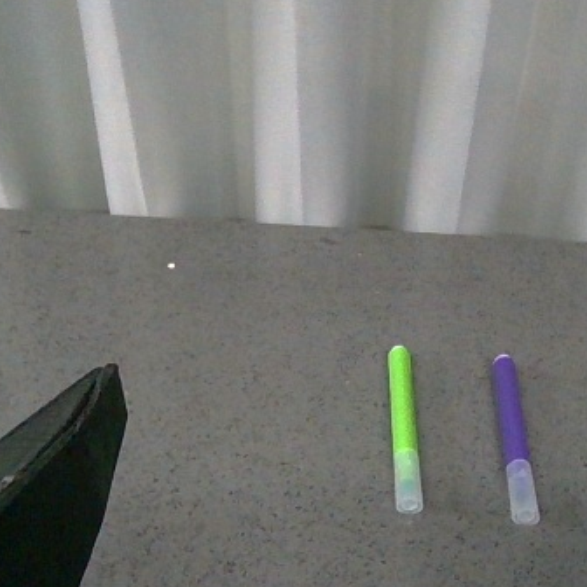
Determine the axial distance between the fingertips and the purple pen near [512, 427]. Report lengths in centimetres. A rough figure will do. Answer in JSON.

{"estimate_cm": 25}

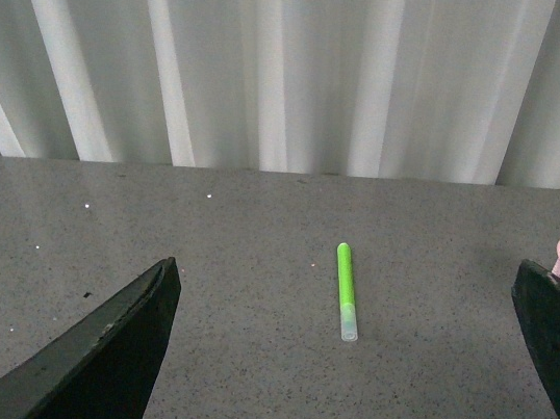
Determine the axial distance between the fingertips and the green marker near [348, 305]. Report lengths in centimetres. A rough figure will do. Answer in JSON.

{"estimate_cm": 24}

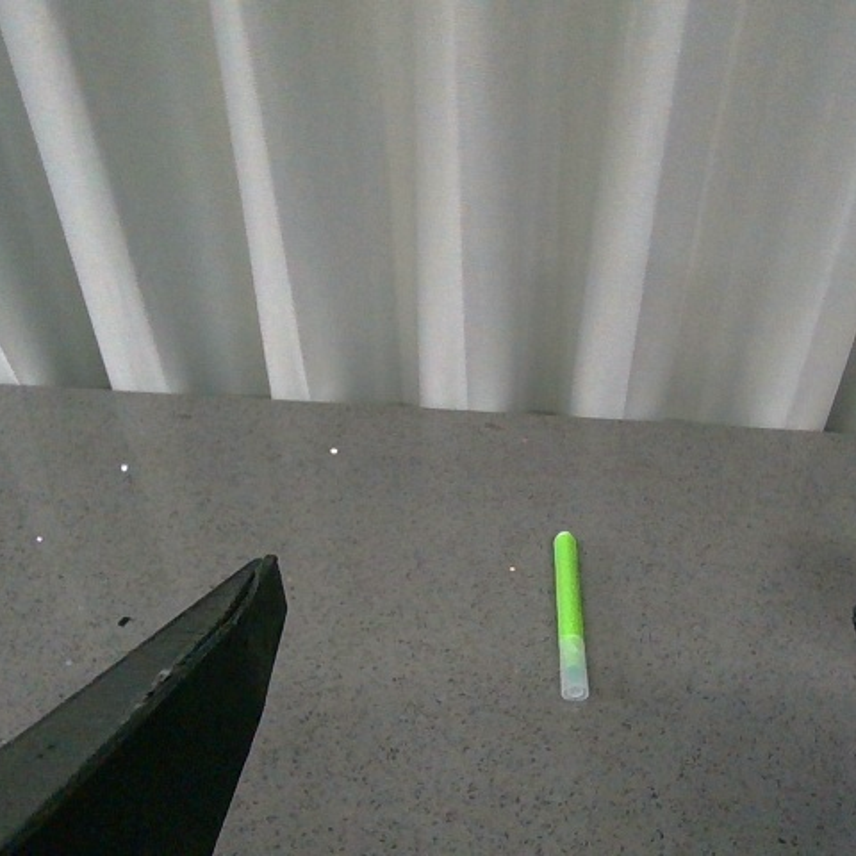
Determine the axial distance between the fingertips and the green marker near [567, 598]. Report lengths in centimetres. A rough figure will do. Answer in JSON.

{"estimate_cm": 27}

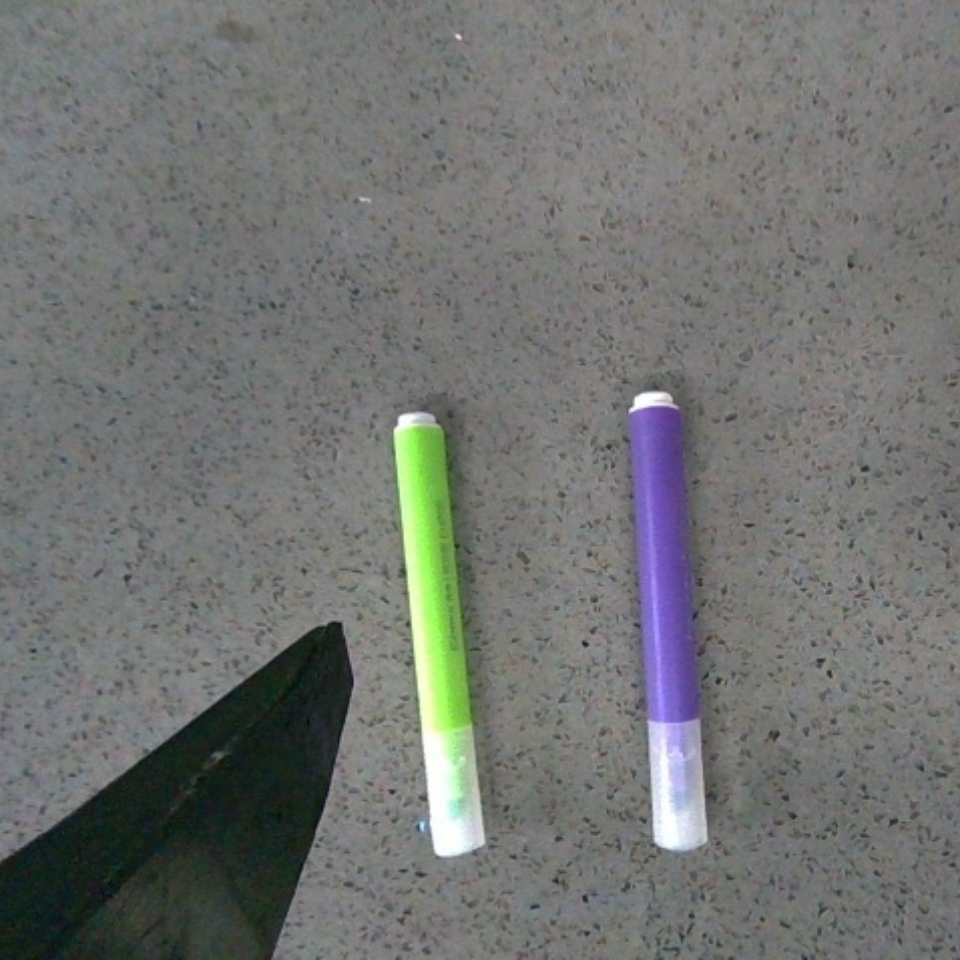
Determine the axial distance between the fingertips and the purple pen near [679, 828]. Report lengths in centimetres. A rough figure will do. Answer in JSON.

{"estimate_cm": 7}

